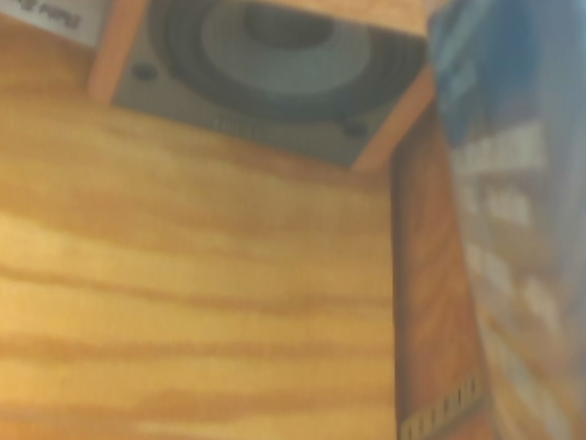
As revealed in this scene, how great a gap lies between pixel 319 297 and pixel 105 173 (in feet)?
0.369

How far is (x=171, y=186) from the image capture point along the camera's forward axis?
573mm

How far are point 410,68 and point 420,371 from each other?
134 millimetres

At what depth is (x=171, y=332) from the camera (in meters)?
0.542

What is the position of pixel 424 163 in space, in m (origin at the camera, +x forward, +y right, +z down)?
(0.590, 0.062, -0.027)

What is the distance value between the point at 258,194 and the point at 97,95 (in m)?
0.087

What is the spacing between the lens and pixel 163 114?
1.898 ft

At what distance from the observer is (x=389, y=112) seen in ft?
1.858

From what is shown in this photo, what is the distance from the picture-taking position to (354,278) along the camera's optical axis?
1.918ft

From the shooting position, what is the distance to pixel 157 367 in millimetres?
533

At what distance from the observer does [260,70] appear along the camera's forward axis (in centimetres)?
54.7

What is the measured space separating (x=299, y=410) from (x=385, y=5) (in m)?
0.336

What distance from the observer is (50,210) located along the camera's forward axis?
1.797 feet

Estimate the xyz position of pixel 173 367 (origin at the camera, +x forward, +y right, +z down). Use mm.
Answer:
(536, -51, 63)

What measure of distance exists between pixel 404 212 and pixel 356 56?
9.8 centimetres

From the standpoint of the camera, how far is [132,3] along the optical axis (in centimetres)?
50.6

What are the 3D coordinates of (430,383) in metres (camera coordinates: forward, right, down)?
(0.544, 0.060, 0.072)

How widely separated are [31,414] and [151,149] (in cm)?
13.8
